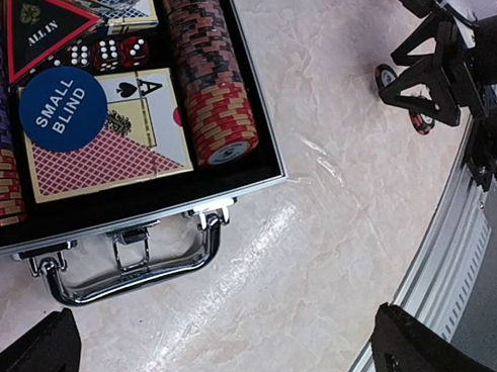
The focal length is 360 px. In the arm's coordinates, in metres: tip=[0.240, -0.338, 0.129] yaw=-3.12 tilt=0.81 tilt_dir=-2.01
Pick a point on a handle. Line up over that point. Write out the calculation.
Handle: pixel (148, 274)
Spot straight below the gripper: (140, 289)
Gap right in the picture ≈ 0.005 m
Gap up in the picture ≈ 0.008 m
Picture right, in the arm's axes = (cos(yaw), sin(yaw)) = (cos(-3.12), sin(-3.12)) = (-1.000, -0.022)
Picture up, in the arm's axes = (-sin(yaw), cos(yaw)) = (0.022, -1.000)
Move = gap right × picture right + gap up × picture up = 0.005 × (-1.000, -0.022) + 0.008 × (0.022, -1.000) = (-0.005, -0.008) m
Target = tip + move = (0.240, -0.338) + (-0.005, -0.008) = (0.235, -0.346) m
Length of the move = √((-0.005)² + (-0.008)²) = 0.009 m
Already lined up (within 0.02 m)? 0.009 < 0.02, so yes
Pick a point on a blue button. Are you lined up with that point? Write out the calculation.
Blue button: pixel (62, 109)
Spot straight below the gripper: (140, 289)
Gap right in the picture ≈ -0.050 m
Gap up in the picture ≈ 0.095 m
Picture right, in the arm's axes = (cos(yaw), sin(yaw)) = (cos(-3.12), sin(-3.12)) = (-1.000, -0.022)
Picture up, in the arm's axes = (-sin(yaw), cos(yaw)) = (0.022, -1.000)
Move = gap right × picture right + gap up × picture up = -0.050 × (-1.000, -0.022) + 0.095 × (0.022, -1.000) = (0.052, -0.094) m
Target = tip + move = (0.240, -0.338) + (0.052, -0.094) = (0.292, -0.432) m
Length of the move = √(0.052² + (-0.094)²) = 0.107 m
Lined up (within 0.02 m)? 0.107 ≥ 0.02, so no
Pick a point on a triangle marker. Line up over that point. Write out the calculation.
Triangle marker: pixel (44, 23)
Spot straight below the gripper: (140, 289)
Gap right in the picture ≈ -0.068 m
Gap up in the picture ≈ 0.140 m
Picture right, in the arm's axes = (cos(yaw), sin(yaw)) = (cos(-3.12), sin(-3.12)) = (-1.000, -0.022)
Picture up, in the arm's axes = (-sin(yaw), cos(yaw)) = (0.022, -1.000)
Move = gap right × picture right + gap up × picture up = -0.068 × (-1.000, -0.022) + 0.140 × (0.022, -1.000) = (0.071, -0.139) m
Target = tip + move = (0.240, -0.338) + (0.071, -0.139) = (0.311, -0.477) m
Length of the move = √(0.071² + (-0.139)²) = 0.156 m
Already lined up (within 0.02 m)? 0.156 ≥ 0.02, so no
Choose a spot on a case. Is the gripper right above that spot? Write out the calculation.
Case: pixel (199, 193)
Spot straight below the gripper: (140, 289)
Gap right in the picture ≈ 0.029 m
Gap up in the picture ≈ 0.054 m
Picture right, in the arm's axes = (cos(yaw), sin(yaw)) = (cos(-3.12), sin(-3.12)) = (-1.000, -0.022)
Picture up, in the arm's axes = (-sin(yaw), cos(yaw)) = (0.022, -1.000)
Move = gap right × picture right + gap up × picture up = 0.029 × (-1.000, -0.022) + 0.054 × (0.022, -1.000) = (-0.028, -0.055) m
Target = tip + move = (0.240, -0.338) + (-0.028, -0.055) = (0.212, -0.393) m
Length of the move = √((-0.028)² + (-0.055)²) = 0.062 m
Lined up (within 0.02 m)? 0.062 ≥ 0.02, so no
